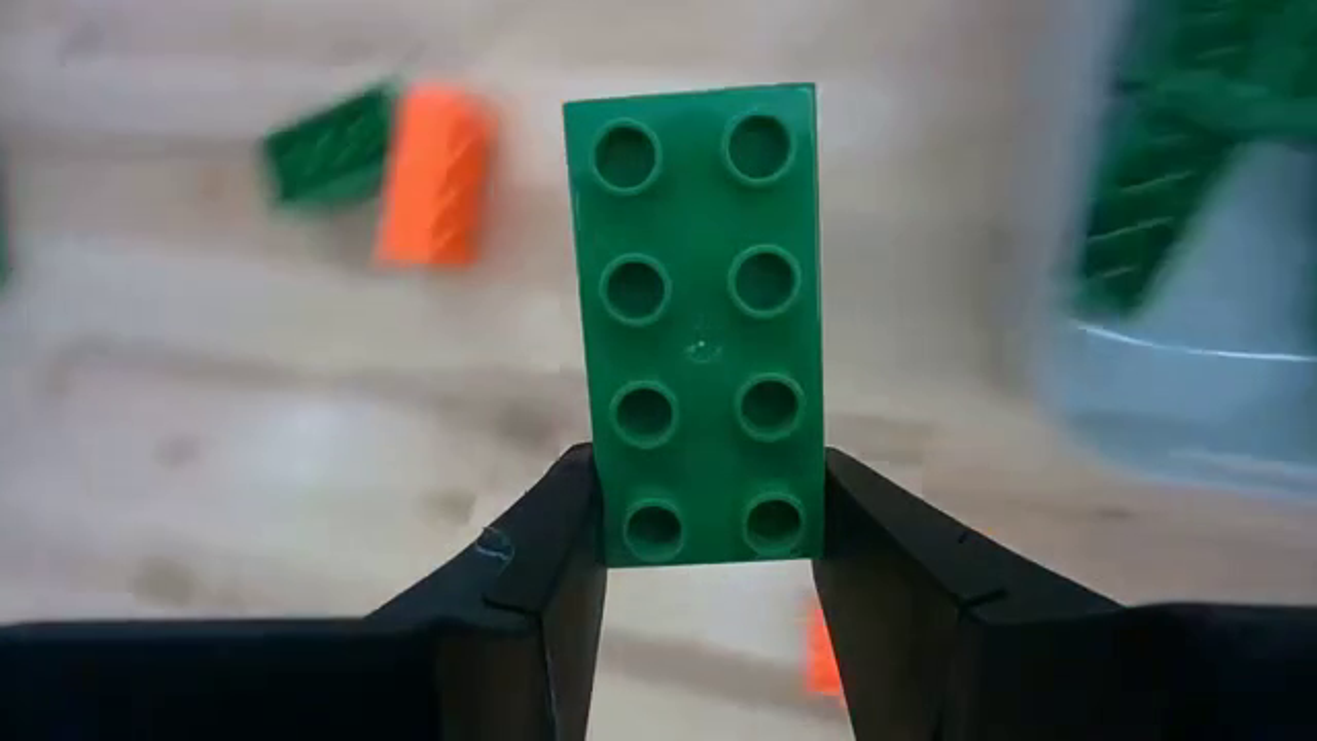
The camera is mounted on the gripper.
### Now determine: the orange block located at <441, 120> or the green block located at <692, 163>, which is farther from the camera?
I think the orange block.

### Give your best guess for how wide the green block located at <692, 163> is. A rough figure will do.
Approximately 0.03 meters.

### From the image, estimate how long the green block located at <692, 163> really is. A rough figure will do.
Looks like 0.06 meters.

